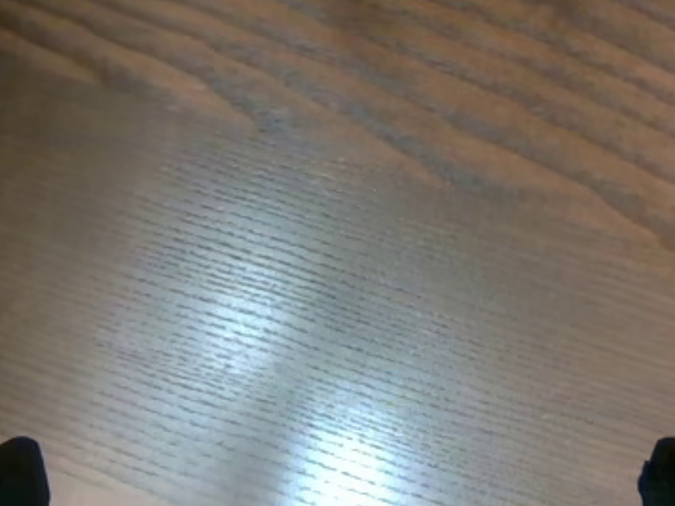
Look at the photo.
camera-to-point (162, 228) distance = 25.0 cm
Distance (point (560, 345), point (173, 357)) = 16.4 cm
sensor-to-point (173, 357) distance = 26.7 cm
